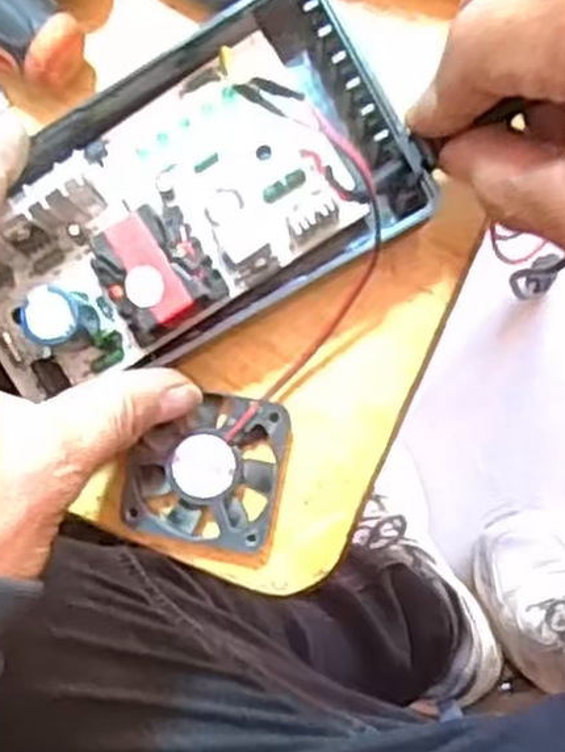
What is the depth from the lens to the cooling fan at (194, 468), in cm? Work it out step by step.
Opposite edges: (223, 394), (198, 554)
Real size parallel to the image plane ≈ 5.4 cm
Size in the image = sqrt((223 - 198)^2 + (554 - 394)^2) = 162 px
Focal length ≈ 1000 px
Depth = focal length * real size / size in the image = 1000 * 5.4 / 162 = 33.3 cm
